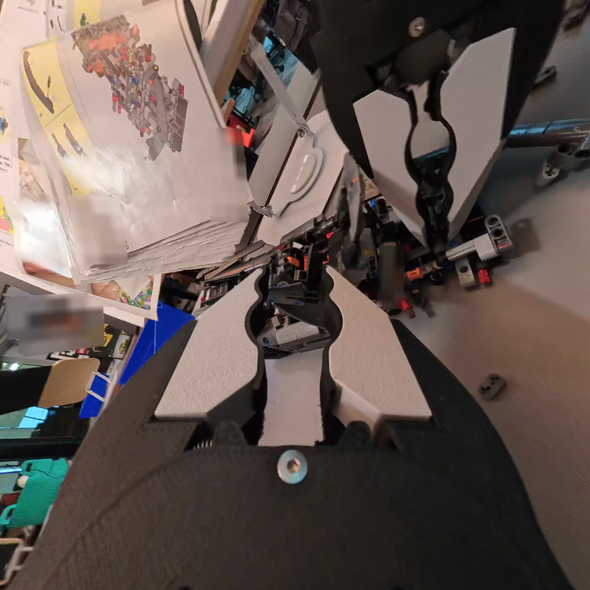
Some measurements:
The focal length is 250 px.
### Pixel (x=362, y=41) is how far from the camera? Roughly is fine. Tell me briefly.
The camera sees pixel (x=362, y=41) at a depth of 11 cm.

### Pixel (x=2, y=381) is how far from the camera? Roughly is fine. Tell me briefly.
The camera sees pixel (x=2, y=381) at a depth of 132 cm.

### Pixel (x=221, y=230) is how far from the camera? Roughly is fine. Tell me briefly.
The camera sees pixel (x=221, y=230) at a depth of 24 cm.

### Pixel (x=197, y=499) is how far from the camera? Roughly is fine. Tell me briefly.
The camera sees pixel (x=197, y=499) at a depth of 4 cm.

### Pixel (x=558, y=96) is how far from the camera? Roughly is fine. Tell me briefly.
The camera sees pixel (x=558, y=96) at a depth of 16 cm.

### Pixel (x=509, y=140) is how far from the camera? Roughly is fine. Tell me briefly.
The camera sees pixel (x=509, y=140) at a depth of 15 cm.

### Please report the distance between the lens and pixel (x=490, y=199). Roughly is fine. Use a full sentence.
From the look of it, pixel (x=490, y=199) is 17 cm from the camera.

